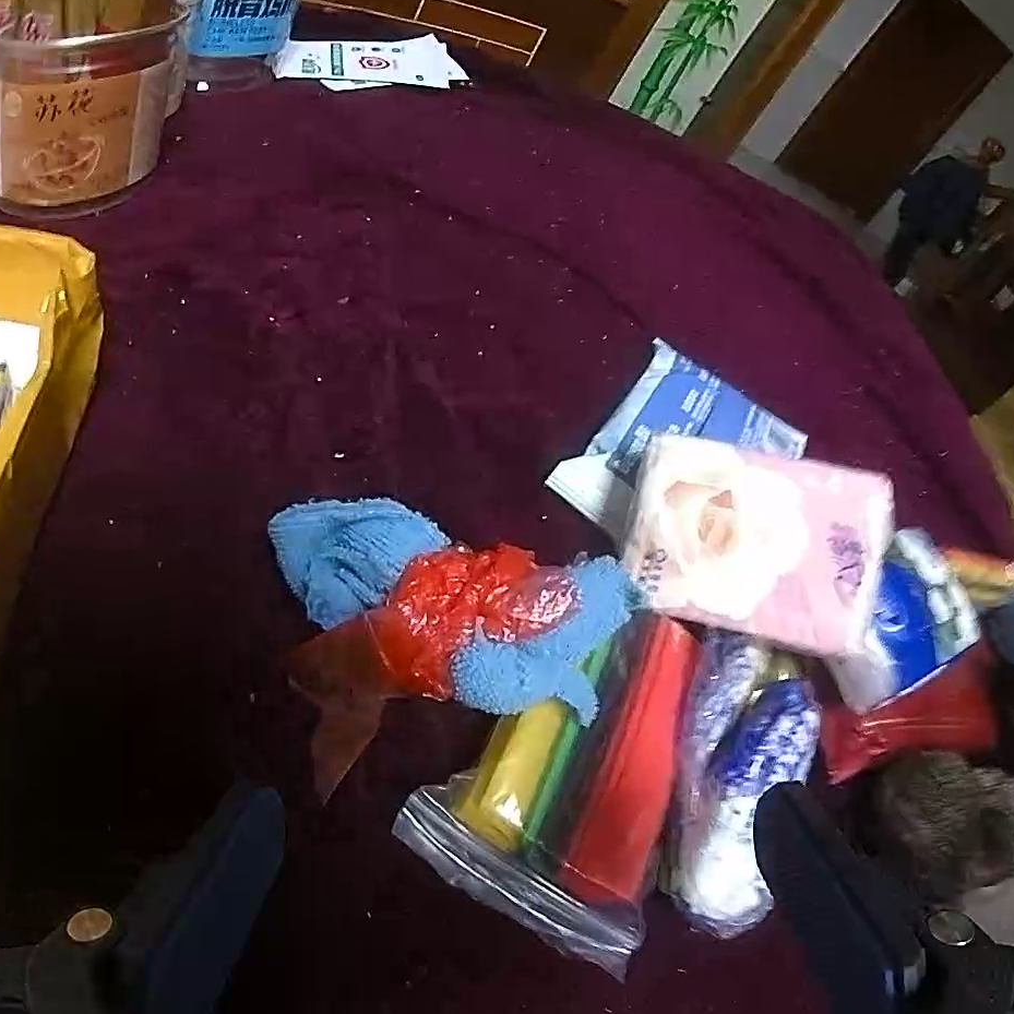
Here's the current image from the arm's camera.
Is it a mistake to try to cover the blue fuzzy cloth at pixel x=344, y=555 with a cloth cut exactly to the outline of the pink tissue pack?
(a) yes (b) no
b
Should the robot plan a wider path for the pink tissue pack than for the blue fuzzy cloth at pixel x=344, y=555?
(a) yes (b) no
a
